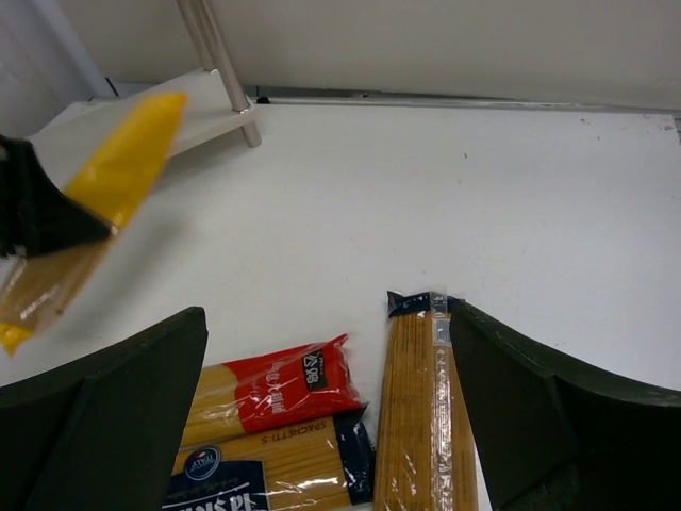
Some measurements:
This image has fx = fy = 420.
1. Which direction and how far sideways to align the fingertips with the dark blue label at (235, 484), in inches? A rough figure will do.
left 3 in
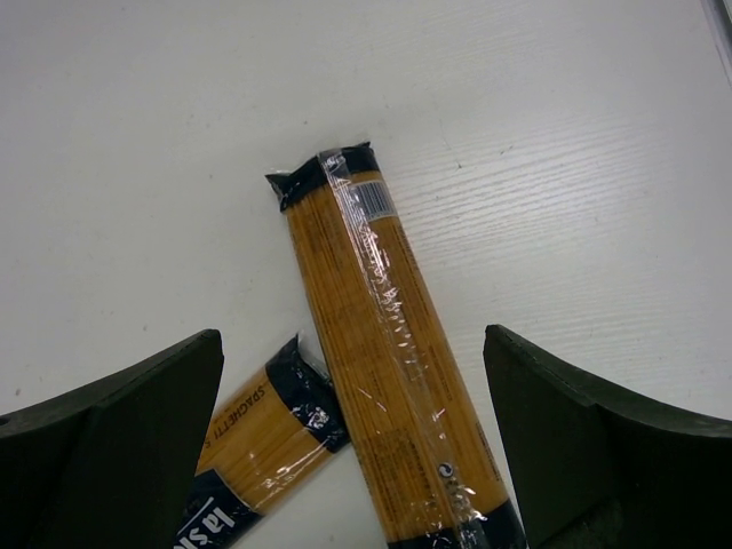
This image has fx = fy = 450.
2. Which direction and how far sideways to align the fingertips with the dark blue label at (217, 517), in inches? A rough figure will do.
left 4 in
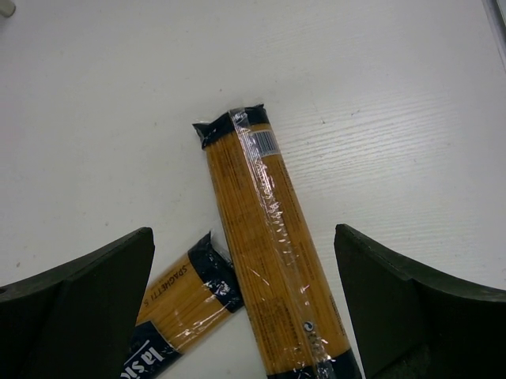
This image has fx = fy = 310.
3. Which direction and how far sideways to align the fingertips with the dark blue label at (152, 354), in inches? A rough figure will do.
left 4 in
